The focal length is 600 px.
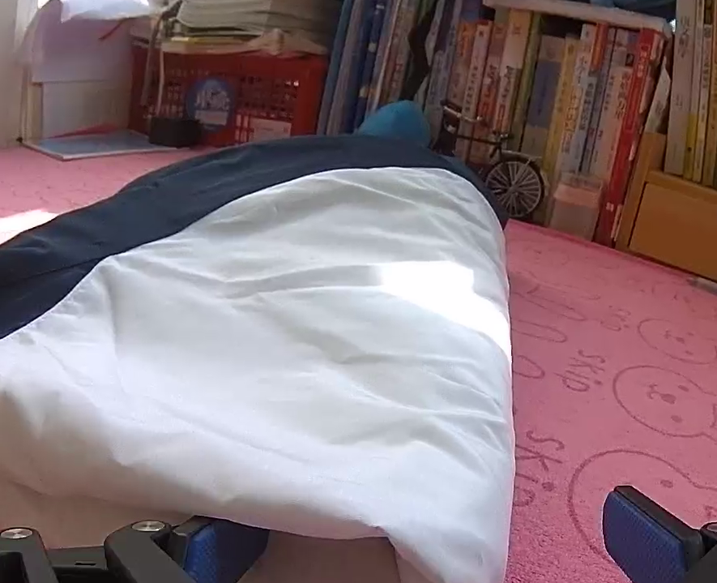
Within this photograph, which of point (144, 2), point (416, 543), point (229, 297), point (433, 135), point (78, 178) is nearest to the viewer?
point (416, 543)

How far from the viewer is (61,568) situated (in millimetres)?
79

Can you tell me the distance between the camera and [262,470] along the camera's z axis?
0.128m

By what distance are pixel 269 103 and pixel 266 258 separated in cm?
52.7

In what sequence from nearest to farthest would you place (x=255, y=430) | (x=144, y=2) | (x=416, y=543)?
(x=416, y=543) → (x=255, y=430) → (x=144, y=2)

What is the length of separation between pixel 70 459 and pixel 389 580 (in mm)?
82

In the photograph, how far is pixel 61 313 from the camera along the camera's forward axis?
20.9 centimetres

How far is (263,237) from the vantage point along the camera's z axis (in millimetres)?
266

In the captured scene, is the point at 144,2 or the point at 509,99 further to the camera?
the point at 144,2

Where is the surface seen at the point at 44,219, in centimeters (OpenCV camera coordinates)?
(-24.9, -6.1, 43.3)

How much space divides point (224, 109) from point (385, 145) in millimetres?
483

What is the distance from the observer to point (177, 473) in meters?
0.126

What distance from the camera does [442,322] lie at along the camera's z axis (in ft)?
0.717

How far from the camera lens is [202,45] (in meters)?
0.666

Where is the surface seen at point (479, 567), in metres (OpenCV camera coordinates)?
(0.025, 0.059, 0.119)

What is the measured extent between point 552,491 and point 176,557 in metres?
0.156

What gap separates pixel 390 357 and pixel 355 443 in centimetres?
4.6

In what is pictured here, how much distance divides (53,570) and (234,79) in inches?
29.61

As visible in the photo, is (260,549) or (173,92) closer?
(260,549)

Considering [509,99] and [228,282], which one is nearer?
[228,282]

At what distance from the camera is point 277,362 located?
193mm

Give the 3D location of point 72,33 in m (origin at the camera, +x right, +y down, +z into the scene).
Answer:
(-0.415, -0.371, 0.745)

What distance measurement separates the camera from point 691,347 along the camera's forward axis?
354 mm
